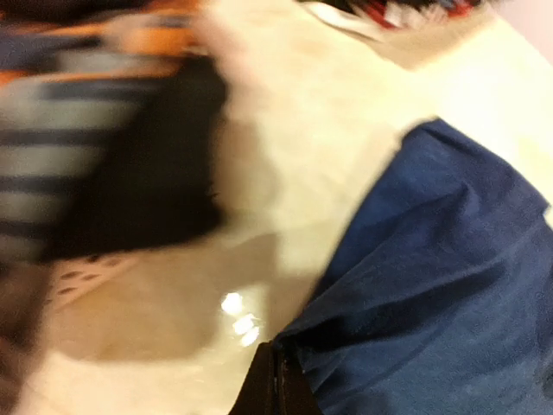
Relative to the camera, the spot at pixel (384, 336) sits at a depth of 134 millimeters.
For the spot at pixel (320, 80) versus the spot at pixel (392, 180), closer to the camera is the spot at pixel (392, 180).
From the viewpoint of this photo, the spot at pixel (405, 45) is 211 millimeters away.
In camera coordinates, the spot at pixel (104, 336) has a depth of 129 millimeters.
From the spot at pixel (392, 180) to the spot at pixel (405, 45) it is 138 millimeters.
